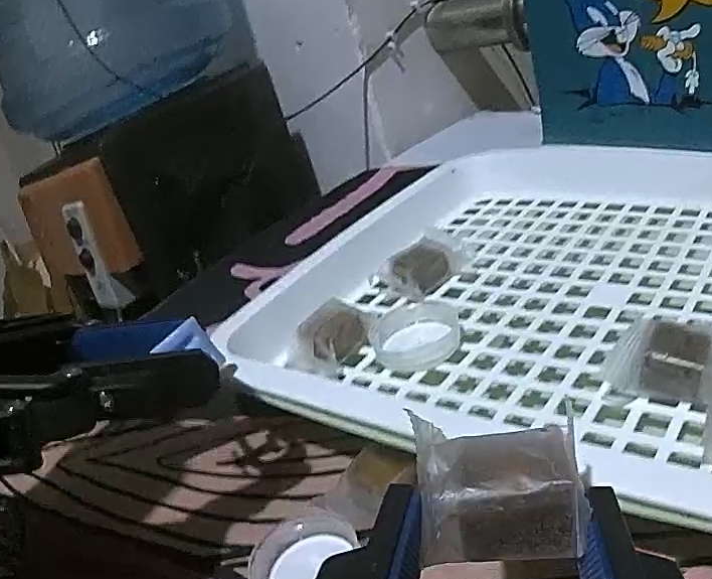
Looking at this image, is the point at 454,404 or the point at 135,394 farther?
the point at 454,404

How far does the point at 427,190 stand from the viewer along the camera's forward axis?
400 mm

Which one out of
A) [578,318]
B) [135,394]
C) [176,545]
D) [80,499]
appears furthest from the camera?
[80,499]

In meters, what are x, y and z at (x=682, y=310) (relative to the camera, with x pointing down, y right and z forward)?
(0.008, 0.140, 0.240)

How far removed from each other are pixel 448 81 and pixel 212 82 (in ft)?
0.90

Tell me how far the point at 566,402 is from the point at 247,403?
162 millimetres

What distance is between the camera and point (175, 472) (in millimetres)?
277

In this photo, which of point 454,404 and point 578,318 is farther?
point 578,318

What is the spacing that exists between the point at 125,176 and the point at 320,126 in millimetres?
250

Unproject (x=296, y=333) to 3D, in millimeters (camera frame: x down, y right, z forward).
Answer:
(23, -32, 325)

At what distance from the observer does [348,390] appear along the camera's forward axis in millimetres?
223

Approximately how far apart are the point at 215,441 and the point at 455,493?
197 millimetres

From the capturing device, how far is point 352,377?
27.8 cm

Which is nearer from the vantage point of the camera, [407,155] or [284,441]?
[284,441]

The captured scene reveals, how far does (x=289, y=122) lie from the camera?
0.72 meters

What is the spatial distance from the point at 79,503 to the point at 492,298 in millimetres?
236

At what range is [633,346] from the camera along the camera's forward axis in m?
0.21

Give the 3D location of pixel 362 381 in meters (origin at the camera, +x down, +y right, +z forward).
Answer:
(0.040, 0.003, 0.274)

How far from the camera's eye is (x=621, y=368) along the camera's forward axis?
207 mm

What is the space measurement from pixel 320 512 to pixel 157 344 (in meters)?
0.09

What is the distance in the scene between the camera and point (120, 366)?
0.19 meters

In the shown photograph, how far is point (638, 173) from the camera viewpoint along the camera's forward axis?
34.4 centimetres

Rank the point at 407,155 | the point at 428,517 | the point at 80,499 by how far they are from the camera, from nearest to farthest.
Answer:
the point at 428,517
the point at 80,499
the point at 407,155
